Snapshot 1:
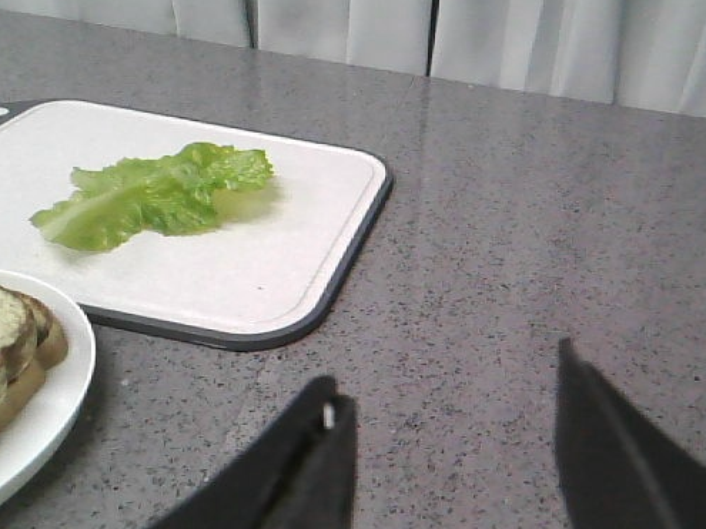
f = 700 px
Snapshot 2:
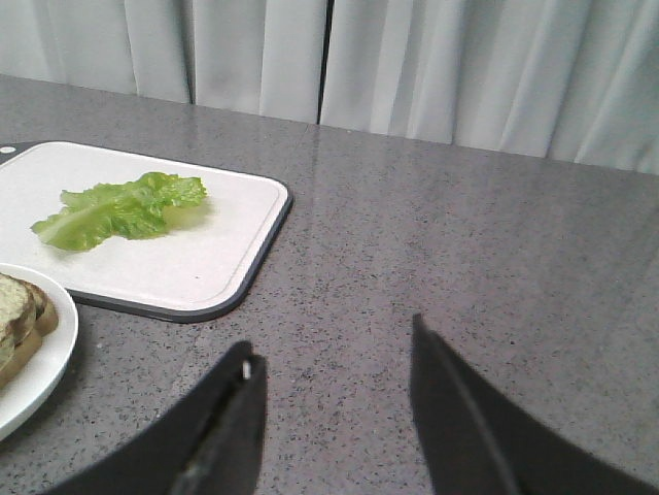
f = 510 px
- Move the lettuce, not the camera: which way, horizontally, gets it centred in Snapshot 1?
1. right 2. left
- 1
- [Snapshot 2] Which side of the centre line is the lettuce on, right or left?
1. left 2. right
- 1
